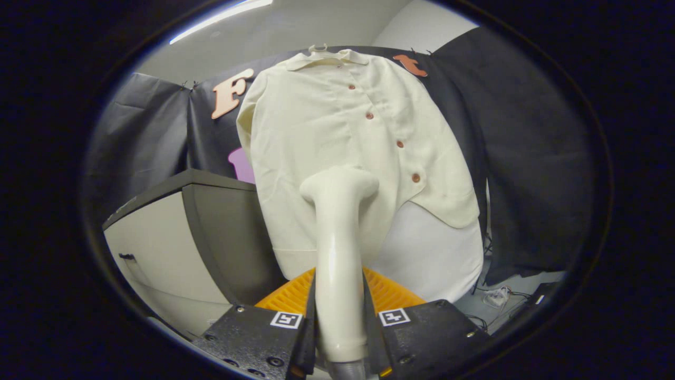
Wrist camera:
How much farther from the viewer is the cream buttoned shirt @ (337,121) than the cream plastic garment steamer @ (337,253)?
Answer: 155 mm
When you look at this photo, can you tell me which of the two, the spot at pixel (265,258) or the spot at pixel (464,131), is positioned farther away from the camera that took it?
Answer: The spot at pixel (464,131)
Need depth of the spot at pixel (201,230) from the camera.
Answer: 115 mm
